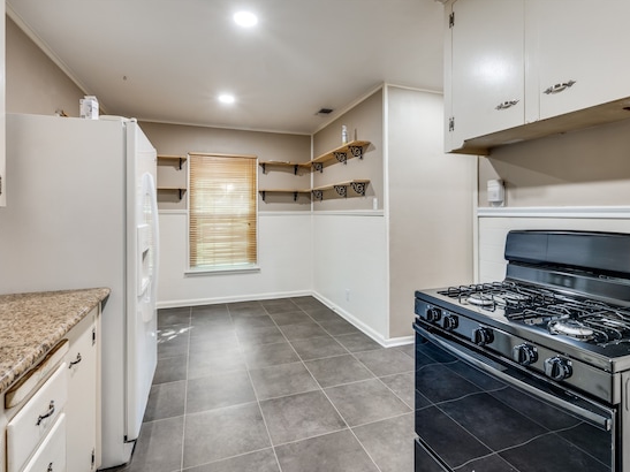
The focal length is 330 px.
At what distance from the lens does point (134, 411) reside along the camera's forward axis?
1.69 metres

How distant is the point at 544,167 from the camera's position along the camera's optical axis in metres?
1.68

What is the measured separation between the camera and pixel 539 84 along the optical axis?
1.42 metres

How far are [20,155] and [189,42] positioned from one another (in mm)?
1548

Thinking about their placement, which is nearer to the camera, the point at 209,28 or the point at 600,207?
the point at 600,207

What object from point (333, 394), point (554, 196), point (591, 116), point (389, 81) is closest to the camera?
point (591, 116)

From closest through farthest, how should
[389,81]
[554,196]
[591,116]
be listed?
1. [591,116]
2. [554,196]
3. [389,81]

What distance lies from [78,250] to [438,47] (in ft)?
9.34

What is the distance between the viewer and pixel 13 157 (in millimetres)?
1502

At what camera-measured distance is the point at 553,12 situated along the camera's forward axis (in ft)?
4.50

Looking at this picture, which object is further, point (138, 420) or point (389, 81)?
point (389, 81)

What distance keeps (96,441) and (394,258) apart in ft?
8.53

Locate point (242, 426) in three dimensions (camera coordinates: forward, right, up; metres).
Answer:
(2.03, -0.45, -1.17)

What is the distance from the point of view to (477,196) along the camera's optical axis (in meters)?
2.05

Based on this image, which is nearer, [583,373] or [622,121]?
[583,373]

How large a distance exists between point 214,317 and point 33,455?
3.28 meters

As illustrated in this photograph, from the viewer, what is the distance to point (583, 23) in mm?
1265

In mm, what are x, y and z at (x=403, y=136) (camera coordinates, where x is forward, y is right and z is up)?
(3314, 872, 983)

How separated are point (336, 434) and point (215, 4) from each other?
273cm

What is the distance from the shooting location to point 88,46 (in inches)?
101

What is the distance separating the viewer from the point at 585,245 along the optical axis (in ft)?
4.70

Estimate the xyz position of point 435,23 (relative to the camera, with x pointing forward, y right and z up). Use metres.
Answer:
(2.36, 0.84, 1.49)

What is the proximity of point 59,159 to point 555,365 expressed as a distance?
213cm
